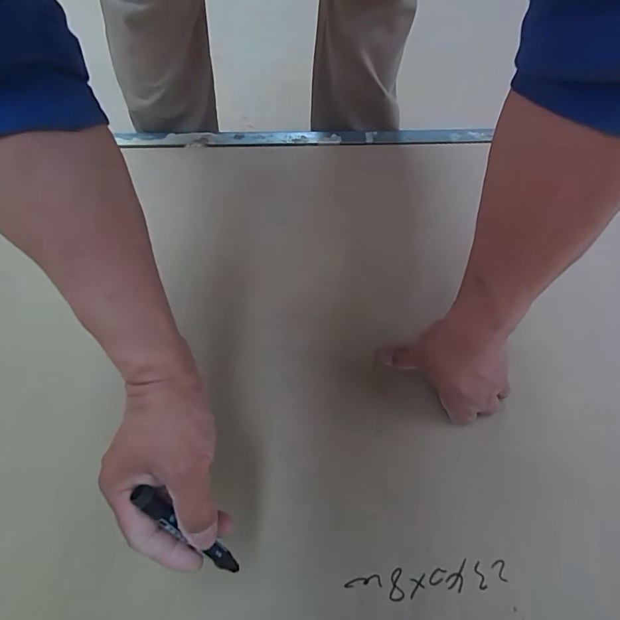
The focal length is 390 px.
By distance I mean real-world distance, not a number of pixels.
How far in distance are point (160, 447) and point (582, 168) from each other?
31.6cm

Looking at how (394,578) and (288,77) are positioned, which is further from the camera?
(288,77)

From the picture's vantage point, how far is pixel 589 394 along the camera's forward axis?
1.017 metres

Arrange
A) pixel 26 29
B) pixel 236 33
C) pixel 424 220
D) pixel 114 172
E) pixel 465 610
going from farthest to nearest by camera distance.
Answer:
pixel 236 33 → pixel 424 220 → pixel 465 610 → pixel 114 172 → pixel 26 29

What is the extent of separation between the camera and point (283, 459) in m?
0.433

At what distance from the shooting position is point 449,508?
1.341 ft

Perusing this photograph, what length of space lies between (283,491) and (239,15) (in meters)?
1.707

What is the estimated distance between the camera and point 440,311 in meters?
0.514

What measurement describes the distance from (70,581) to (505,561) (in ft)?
1.454

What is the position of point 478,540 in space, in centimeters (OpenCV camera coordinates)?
(16.9, 23.2, 39.6)

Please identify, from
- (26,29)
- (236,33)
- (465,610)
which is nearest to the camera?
(26,29)

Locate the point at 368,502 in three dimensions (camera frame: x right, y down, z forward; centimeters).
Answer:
(6.1, 20.4, 41.7)

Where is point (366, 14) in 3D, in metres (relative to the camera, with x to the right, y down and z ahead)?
(0.076, -0.397, 0.529)

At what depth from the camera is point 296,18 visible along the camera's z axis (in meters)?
1.471

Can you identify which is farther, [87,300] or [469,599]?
[469,599]

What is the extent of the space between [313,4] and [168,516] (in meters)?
1.731

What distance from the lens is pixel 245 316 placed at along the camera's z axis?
51.4 cm

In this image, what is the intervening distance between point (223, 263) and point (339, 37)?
0.381 meters

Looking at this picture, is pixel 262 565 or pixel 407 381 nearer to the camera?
pixel 262 565

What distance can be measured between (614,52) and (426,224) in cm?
40.3

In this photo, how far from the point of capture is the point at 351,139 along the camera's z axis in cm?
69.9

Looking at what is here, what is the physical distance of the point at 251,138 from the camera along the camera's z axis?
0.701m

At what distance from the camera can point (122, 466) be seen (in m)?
0.275
